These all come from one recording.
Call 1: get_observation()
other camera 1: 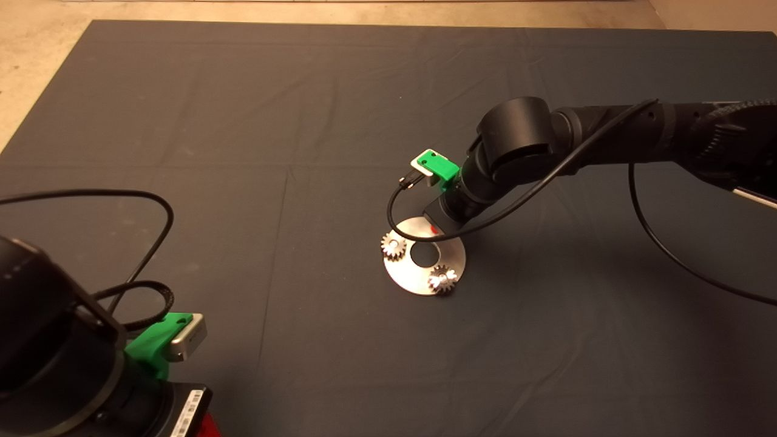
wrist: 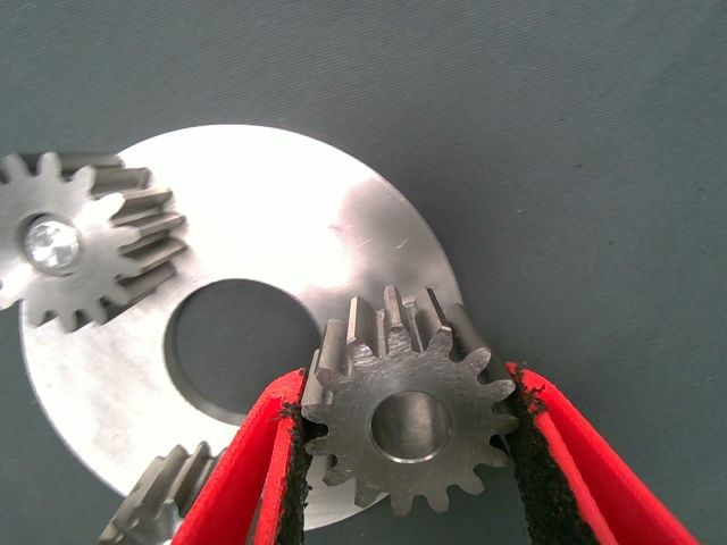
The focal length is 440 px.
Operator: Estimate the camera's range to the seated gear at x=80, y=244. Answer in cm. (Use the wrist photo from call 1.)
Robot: 9.8 centimetres
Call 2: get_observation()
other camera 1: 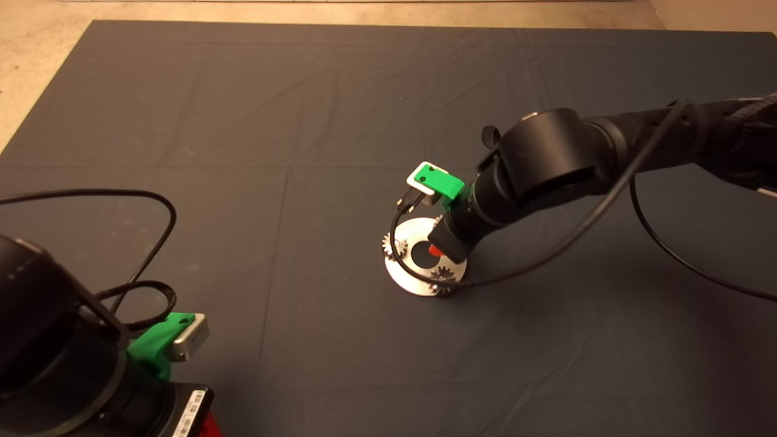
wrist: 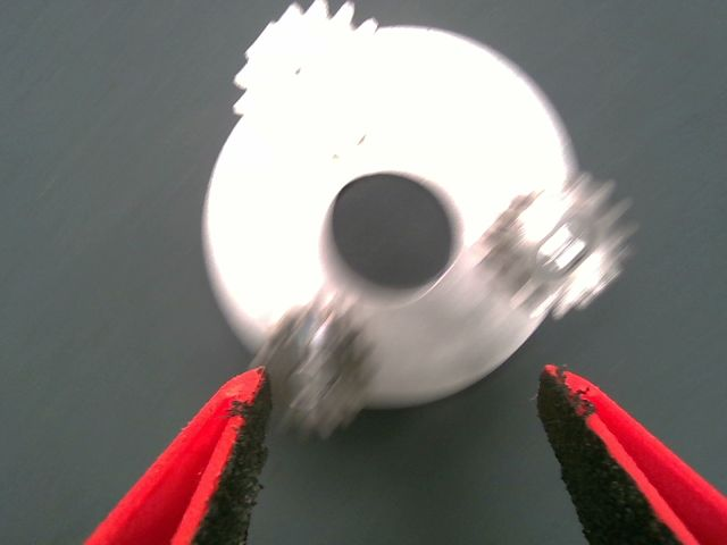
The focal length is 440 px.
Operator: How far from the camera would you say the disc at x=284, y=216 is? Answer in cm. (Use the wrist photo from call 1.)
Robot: 12.3 centimetres
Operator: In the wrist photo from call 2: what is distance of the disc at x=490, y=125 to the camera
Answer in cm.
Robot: 15.5 centimetres
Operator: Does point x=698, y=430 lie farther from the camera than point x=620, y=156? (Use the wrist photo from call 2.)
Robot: Yes
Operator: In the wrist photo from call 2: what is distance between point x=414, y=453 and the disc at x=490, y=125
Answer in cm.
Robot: 13.6 centimetres
